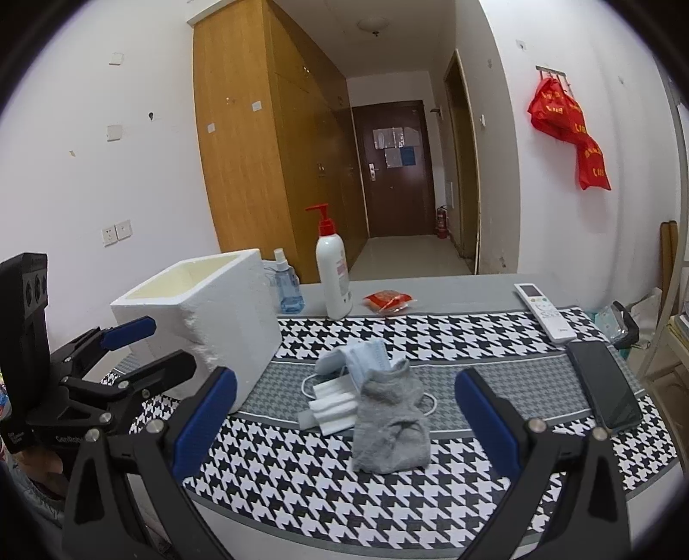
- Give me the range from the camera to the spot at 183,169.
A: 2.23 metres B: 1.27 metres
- B
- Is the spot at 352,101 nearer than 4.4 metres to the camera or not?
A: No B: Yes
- B
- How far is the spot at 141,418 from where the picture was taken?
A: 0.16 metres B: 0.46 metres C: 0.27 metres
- C
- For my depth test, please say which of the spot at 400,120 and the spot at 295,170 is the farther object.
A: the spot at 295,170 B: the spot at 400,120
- B
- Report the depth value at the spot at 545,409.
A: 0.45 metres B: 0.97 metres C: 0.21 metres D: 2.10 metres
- C
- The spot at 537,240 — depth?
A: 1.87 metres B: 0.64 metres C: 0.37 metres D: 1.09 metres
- D
